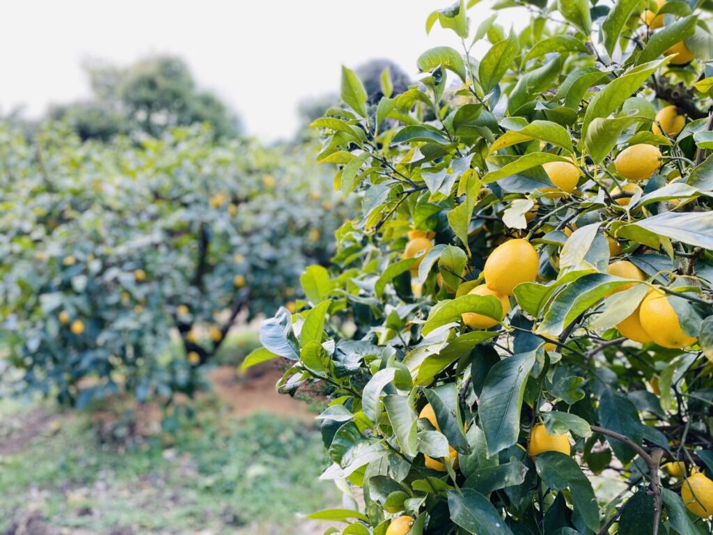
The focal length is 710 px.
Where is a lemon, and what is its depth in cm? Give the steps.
Pixel: (451, 451)
Endpoints: (426, 405), (445, 471)
Span in pixels = √((445 − 426)² + (471 − 405)²) = 69 px
Physical span ≈ 7.8 cm
Depth = focal length × physical span ÷ span in pixels = 710 × 7.8 ÷ 69 = 80.3 cm
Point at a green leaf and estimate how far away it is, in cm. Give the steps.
Pixel: (504, 400)
Endpoints: (491, 454), (515, 354)
Span in pixels = √((515 − 491)² + (454 − 354)²) = 103 px
Physical span ≈ 10.7 cm
Depth = focal length × physical span ÷ span in pixels = 710 × 10.7 ÷ 103 = 73.8 cm
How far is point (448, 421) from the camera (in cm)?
75.6
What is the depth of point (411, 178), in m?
1.025
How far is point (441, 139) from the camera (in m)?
0.946
